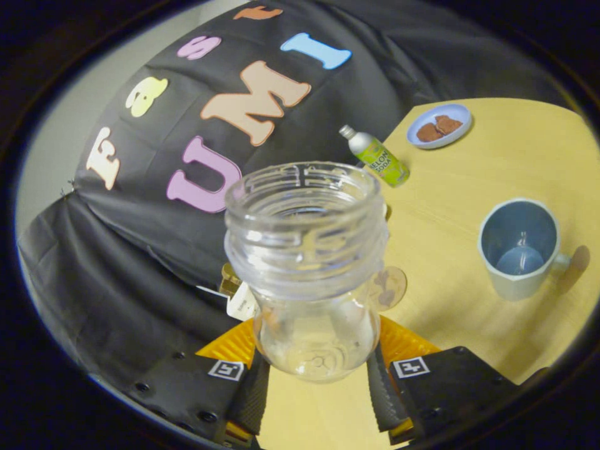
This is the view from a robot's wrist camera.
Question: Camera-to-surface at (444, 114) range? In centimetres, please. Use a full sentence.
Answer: The surface at (444, 114) lies at roughly 38.9 cm from the camera.

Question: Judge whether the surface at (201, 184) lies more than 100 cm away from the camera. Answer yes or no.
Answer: no

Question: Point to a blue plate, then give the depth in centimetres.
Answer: (415, 134), 45.7 cm

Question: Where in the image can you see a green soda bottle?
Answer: (379, 158)

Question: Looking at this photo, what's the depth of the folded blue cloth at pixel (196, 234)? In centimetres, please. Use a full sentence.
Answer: This photo doesn't show any folded blue cloth.

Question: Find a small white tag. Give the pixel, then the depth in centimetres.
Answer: (241, 304), 37.0 cm

